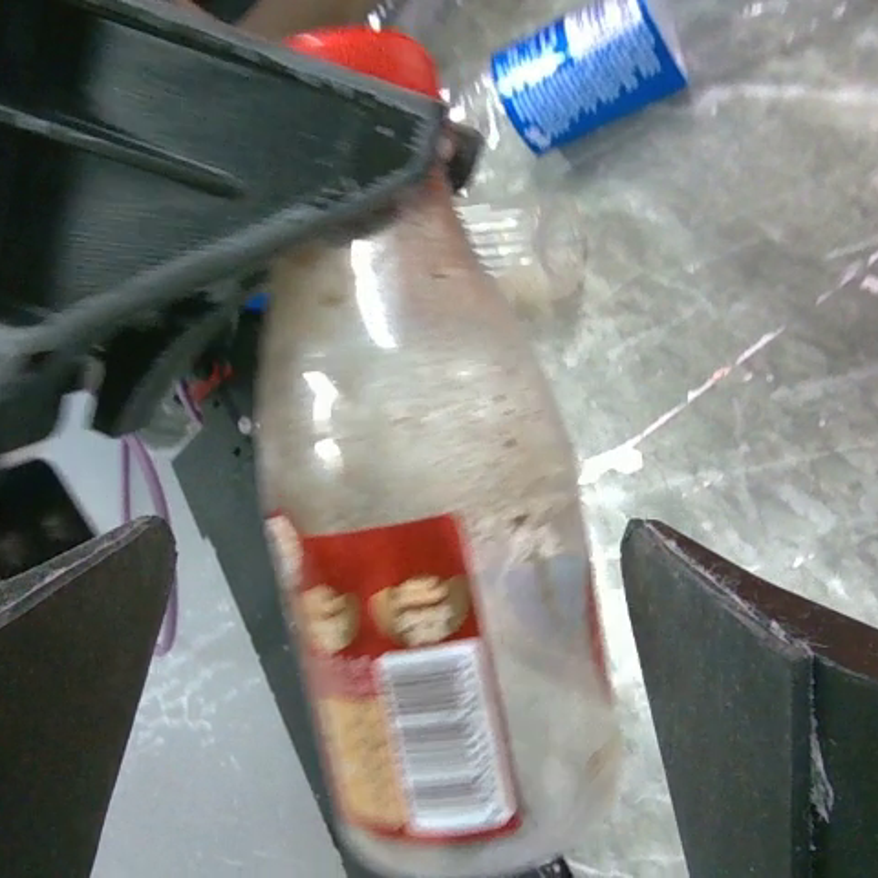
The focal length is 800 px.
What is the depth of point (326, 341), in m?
0.138
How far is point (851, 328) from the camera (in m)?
0.328
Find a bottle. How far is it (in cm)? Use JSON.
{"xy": [416, 456], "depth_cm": 13.2}
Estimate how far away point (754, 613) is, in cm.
9.4
